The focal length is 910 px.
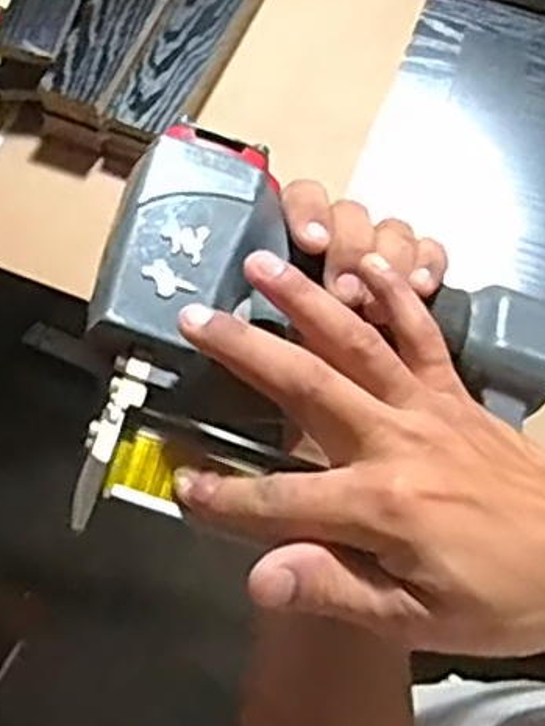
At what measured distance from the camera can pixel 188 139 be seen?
1.245 ft

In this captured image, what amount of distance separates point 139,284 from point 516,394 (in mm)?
162

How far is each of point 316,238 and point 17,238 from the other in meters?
0.438

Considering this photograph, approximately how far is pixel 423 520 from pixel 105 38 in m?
0.578

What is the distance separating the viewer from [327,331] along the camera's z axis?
0.328 metres

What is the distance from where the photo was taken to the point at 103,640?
1.426m

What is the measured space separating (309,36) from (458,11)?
13.7 cm

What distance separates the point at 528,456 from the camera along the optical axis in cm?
33.7

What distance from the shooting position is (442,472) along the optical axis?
1.025 ft

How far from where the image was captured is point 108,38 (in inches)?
29.22

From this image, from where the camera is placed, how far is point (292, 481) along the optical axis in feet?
1.053

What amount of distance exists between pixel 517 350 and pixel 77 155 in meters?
0.501

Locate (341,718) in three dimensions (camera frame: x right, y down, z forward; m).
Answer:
(0.025, 0.129, 0.355)

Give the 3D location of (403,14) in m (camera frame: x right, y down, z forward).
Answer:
(0.122, -0.324, 0.821)

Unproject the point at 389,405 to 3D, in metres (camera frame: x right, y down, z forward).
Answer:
(0.041, 0.014, 0.325)

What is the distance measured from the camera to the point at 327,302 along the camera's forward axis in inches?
12.98

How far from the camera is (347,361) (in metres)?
0.329
